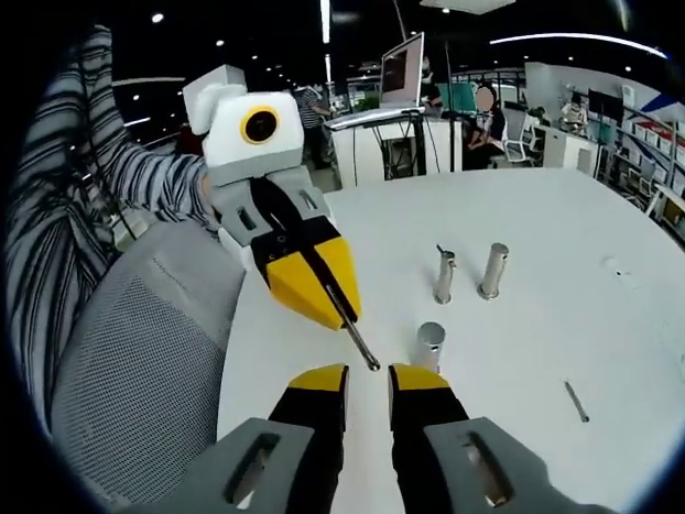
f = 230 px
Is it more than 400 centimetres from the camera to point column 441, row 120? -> no
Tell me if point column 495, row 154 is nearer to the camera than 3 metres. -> yes
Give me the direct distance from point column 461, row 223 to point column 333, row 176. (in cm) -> about 313 centimetres
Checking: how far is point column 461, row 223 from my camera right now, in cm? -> about 35 centimetres
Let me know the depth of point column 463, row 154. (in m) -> about 1.95 metres
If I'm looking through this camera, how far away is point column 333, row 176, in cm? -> about 326 centimetres
